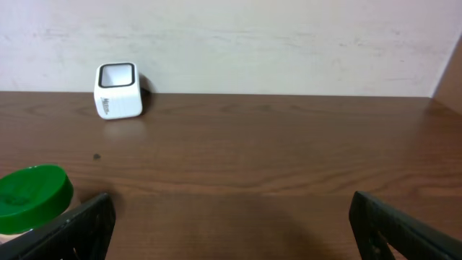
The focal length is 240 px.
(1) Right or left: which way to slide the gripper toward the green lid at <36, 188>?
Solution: Left!
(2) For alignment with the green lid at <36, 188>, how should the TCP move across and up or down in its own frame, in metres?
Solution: It's 0.175 m left and 0.065 m down.
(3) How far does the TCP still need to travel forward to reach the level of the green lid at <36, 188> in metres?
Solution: About 0.095 m, forward only.
